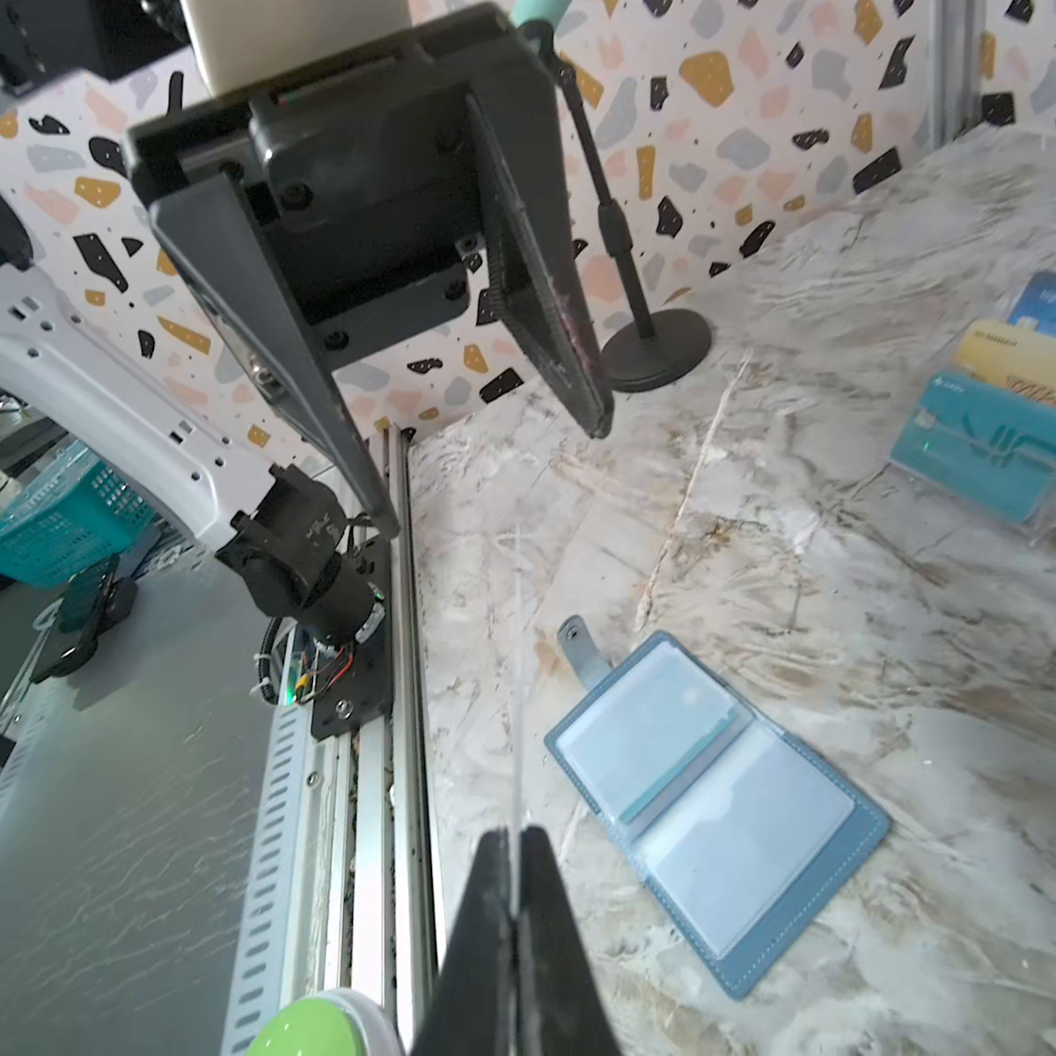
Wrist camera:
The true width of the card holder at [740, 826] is 100 millimetres.
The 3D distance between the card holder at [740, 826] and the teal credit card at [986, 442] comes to 250 millimetres.
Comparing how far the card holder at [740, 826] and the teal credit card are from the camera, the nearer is the card holder.
